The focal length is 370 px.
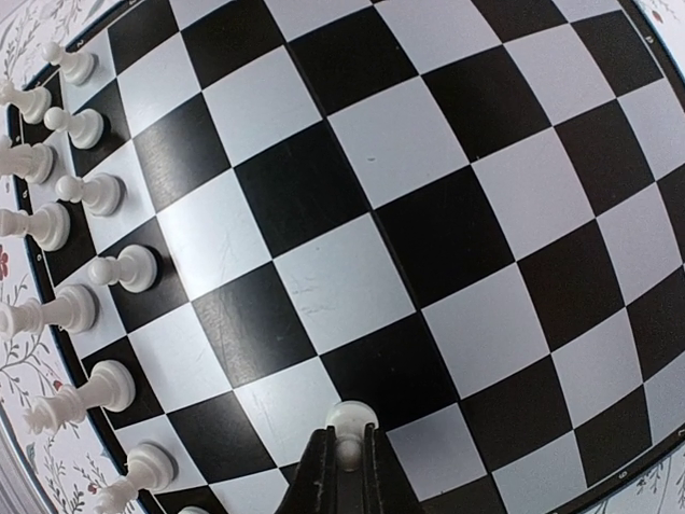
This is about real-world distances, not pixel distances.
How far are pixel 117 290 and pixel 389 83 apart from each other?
11.5 cm

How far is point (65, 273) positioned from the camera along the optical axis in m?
0.118

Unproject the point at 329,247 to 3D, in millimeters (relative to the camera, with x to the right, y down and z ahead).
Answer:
(-4, -3, 105)

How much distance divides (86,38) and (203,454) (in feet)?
0.596

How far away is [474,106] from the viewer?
0.100 m

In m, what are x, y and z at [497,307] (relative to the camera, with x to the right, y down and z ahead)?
(0.045, 0.015, 0.100)

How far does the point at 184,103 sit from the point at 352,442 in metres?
0.119

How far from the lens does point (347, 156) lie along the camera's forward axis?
0.104 m

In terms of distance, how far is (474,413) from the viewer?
10.2 cm

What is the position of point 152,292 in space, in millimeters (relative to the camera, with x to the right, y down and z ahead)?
(-64, 12, 113)

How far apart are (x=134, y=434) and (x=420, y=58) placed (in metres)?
0.169

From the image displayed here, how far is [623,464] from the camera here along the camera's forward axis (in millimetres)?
95

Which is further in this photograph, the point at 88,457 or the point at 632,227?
the point at 88,457

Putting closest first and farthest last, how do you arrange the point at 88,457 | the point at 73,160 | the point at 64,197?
the point at 64,197 < the point at 73,160 < the point at 88,457

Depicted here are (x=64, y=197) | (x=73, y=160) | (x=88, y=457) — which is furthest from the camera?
(x=88, y=457)

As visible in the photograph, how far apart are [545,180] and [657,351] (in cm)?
7.5

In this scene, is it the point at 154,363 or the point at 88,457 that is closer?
the point at 154,363

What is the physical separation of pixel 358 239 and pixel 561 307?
6.6 cm

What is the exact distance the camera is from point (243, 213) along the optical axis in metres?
0.108

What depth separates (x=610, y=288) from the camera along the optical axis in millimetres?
96

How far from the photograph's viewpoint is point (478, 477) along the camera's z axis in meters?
0.102

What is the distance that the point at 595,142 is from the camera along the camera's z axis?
0.312 feet
